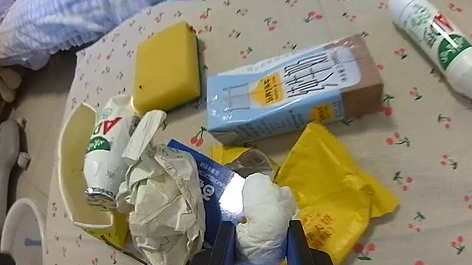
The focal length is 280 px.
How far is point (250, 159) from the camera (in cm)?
18.4
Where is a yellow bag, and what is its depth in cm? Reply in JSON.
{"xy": [338, 199], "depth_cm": 16.0}
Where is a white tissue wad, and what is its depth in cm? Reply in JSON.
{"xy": [260, 241], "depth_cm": 10.9}
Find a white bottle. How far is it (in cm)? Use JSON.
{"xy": [461, 63], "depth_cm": 14.8}
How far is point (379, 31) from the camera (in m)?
0.21
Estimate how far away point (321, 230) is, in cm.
15.7
